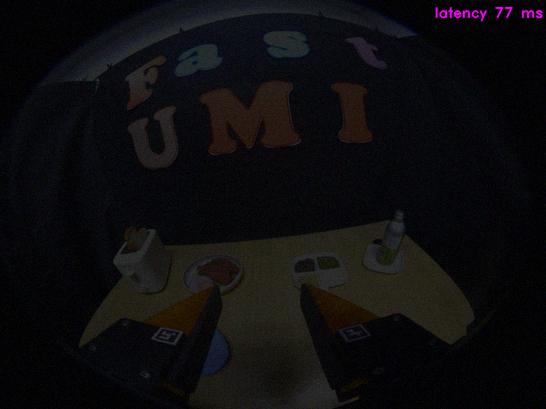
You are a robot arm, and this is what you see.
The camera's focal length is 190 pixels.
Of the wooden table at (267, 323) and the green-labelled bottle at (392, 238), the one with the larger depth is the green-labelled bottle.
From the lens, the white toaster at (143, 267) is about 414 mm away.
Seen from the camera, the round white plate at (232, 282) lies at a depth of 507 mm.
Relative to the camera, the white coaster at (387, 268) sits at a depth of 464 mm.
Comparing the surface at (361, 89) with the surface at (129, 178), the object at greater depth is the surface at (129, 178).
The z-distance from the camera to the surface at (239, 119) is 637 mm.
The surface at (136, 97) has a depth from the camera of 570 mm.
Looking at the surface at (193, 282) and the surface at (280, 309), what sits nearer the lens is the surface at (280, 309).
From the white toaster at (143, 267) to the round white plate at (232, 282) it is 277 mm.
